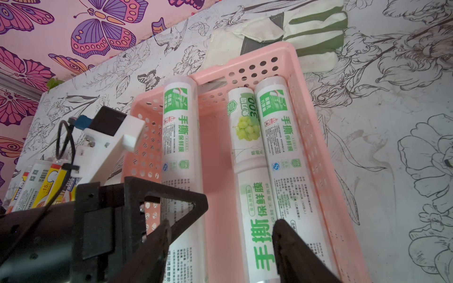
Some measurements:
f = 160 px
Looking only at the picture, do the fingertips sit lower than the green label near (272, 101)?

yes

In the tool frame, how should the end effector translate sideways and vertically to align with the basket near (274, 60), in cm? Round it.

right by 7; up by 8

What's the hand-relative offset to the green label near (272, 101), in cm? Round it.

right by 7; up by 3; forward by 15

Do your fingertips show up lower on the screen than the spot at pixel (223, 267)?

no

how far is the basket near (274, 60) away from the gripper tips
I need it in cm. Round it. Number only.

20

